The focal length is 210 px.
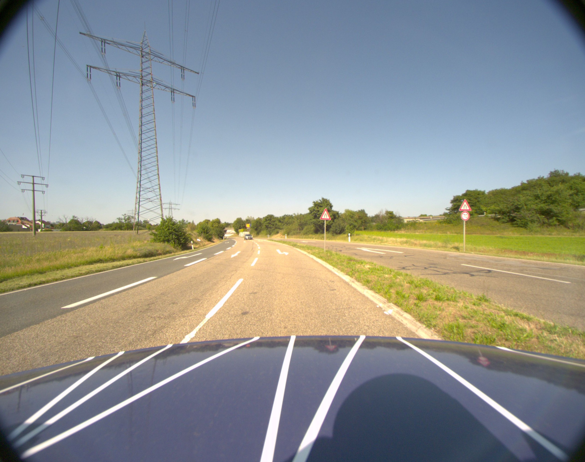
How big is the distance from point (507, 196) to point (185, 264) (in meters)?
95.9

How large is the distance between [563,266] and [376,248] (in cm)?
1032

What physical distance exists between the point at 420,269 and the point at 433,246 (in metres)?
11.8

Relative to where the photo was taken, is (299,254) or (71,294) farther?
(299,254)

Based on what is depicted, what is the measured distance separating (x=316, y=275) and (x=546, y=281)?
6747mm

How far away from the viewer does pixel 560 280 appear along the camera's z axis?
607 cm

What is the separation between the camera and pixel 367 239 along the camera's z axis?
28.5 m

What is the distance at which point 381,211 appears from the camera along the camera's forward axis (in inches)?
2525

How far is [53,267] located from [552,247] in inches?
1331

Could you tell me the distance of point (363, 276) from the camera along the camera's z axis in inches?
257

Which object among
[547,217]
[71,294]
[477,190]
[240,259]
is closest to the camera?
[71,294]

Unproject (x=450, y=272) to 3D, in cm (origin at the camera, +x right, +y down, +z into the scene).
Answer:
(579, 145, 756)

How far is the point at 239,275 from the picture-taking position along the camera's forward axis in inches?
326

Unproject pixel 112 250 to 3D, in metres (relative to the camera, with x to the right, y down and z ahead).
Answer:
(-14.08, 1.31, 15.98)

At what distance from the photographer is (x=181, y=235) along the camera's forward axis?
2506 centimetres

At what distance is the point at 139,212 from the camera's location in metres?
50.7

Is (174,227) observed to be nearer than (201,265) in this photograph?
No

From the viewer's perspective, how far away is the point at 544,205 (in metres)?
37.1

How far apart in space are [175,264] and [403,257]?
1316 centimetres

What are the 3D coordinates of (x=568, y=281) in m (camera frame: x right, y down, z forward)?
(7.81, 1.37, 5.84)

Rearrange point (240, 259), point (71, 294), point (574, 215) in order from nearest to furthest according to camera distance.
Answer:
1. point (71, 294)
2. point (240, 259)
3. point (574, 215)

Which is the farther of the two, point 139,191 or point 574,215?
point 139,191

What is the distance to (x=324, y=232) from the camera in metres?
45.8
